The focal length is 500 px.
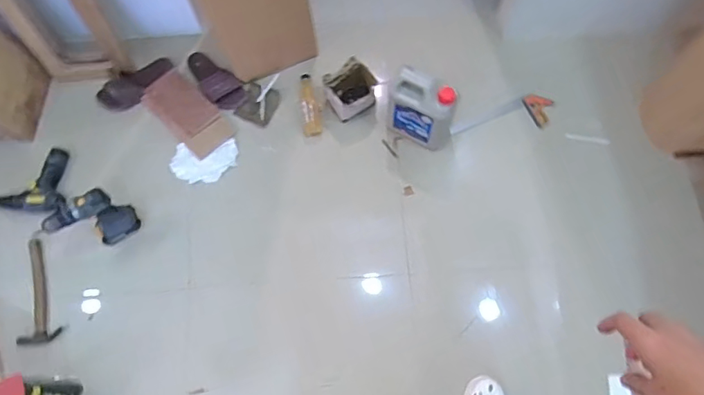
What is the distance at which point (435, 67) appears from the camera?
161.8cm

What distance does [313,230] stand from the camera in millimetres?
1468

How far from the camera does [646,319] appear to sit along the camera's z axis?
0.463 meters

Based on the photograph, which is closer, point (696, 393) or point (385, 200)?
point (696, 393)

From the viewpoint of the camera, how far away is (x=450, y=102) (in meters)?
1.301

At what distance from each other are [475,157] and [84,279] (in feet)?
4.192

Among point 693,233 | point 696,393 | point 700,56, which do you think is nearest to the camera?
point 696,393

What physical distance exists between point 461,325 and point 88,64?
4.504 ft

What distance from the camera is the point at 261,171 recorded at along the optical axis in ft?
4.934

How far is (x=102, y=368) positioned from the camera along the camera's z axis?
132.3 centimetres

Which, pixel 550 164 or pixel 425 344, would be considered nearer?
pixel 425 344

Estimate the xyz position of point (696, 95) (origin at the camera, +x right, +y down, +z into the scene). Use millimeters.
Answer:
(900, -266, 1306)

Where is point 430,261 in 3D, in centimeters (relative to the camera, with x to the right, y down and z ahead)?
(22.4, 18.4, 143.2)

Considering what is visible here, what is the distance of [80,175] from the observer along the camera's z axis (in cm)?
145.2

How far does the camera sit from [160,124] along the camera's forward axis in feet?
4.969

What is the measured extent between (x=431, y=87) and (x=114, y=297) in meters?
1.021

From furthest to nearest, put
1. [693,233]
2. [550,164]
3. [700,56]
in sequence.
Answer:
[550,164], [693,233], [700,56]

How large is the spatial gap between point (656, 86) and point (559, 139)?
0.979 ft

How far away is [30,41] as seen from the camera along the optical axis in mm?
1468

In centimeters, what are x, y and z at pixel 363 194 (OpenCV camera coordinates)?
(3.3, -0.8, 148.2)

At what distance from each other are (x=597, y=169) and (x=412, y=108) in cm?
67.4

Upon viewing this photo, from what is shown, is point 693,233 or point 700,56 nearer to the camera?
point 700,56

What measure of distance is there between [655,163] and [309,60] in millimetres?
1097
